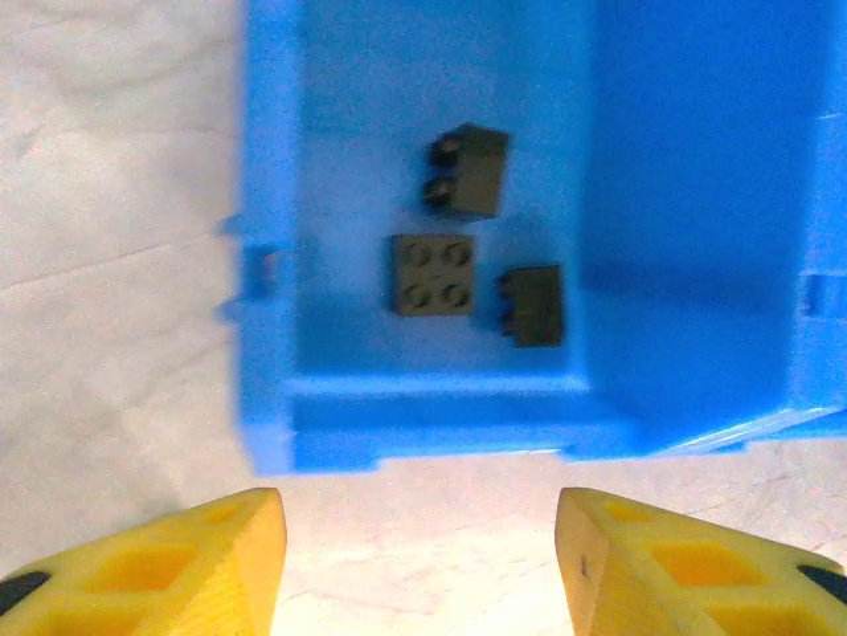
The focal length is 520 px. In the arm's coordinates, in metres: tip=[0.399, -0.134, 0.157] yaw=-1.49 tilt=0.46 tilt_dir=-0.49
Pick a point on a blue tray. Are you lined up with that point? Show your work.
Blue tray: at (678, 172)
Where the gripper would land: (338, 383)
Offset right in the image ≈ 0.107 m
Offset up in the image ≈ 0.078 m
Image right, in the arm's axes = (cos(yaw), sin(yaw)) = (cos(-1.49), sin(-1.49)) = (0.081, -0.997)
Image up, in the arm's axes = (-sin(yaw), cos(yaw)) = (0.997, 0.081)
Move = offset right · image right + offset up · image up = 0.107 · (0.081, -0.997) + 0.078 · (0.997, 0.081) = (0.086, -0.100) m
Goal = tip + move = (0.399, -0.134) + (0.086, -0.100) = (0.485, -0.234) m
Length of the move = √(0.086² + (-0.100)²) = 0.132 m
Lined up (within 0.02 m)? 0.132 ≥ 0.02, so no
